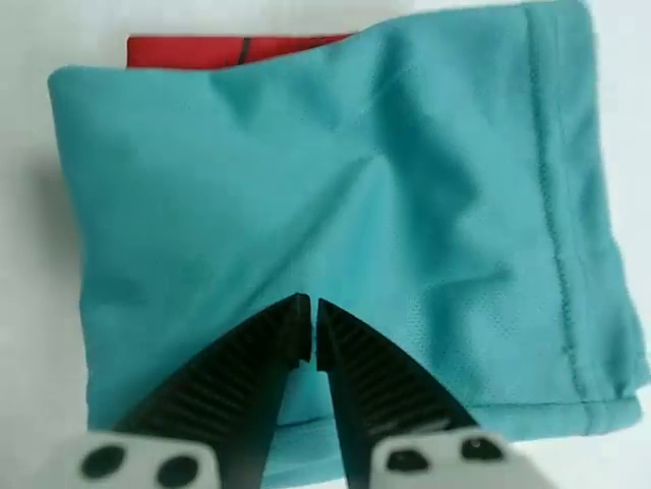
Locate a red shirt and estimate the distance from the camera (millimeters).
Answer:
(234, 50), 187 millimeters

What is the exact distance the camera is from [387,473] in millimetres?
73

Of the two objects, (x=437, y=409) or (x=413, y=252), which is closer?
(x=437, y=409)

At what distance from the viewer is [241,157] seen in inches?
6.41

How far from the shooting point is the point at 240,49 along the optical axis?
0.615ft

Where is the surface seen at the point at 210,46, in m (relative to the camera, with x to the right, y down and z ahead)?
(-0.050, -0.080, 0.186)

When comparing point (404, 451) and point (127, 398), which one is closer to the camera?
point (404, 451)

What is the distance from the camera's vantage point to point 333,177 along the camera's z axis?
0.568ft

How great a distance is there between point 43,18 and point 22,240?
9.8 centimetres

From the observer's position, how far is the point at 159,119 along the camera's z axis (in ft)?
0.504

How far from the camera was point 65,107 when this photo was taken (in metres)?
0.144

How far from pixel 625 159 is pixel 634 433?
154mm

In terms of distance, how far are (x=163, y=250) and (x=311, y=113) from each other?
0.074 m

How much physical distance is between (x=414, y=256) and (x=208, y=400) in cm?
11.2

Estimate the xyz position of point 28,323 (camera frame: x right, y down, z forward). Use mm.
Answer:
(-134, 34, 201)

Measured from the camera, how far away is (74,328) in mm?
205

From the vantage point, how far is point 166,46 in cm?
18.3

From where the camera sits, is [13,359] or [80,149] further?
[13,359]
